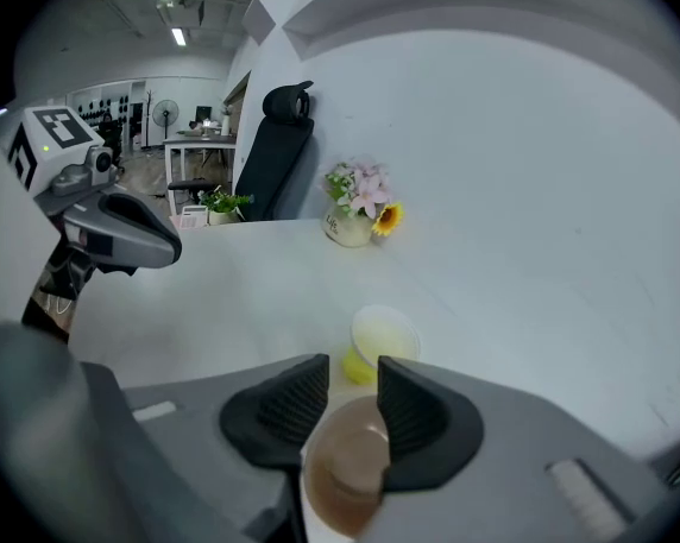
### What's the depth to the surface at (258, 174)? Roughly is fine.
27 inches.

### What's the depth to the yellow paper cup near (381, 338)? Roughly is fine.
7 inches.

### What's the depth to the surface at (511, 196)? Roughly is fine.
8 inches.

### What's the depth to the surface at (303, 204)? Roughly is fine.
30 inches.

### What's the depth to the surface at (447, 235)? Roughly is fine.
13 inches.

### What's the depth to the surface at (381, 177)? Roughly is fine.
13 inches.

